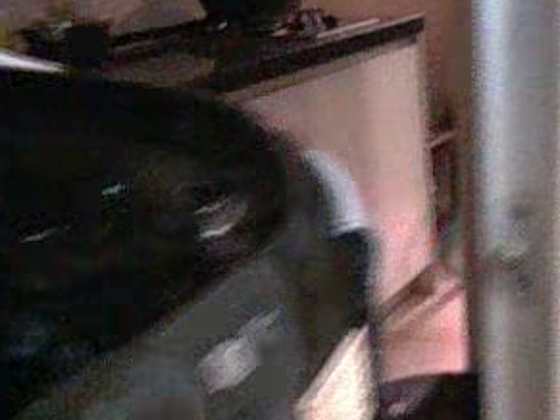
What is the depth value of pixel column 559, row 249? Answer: About 38.5 cm.
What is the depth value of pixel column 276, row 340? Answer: About 27.9 cm.
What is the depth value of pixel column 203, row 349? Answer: About 24.8 cm.
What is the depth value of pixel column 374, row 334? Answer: About 34.6 cm.
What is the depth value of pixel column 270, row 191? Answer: About 33.5 cm.
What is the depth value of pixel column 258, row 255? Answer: About 28.8 cm.
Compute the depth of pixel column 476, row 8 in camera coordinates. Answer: About 36.5 cm.
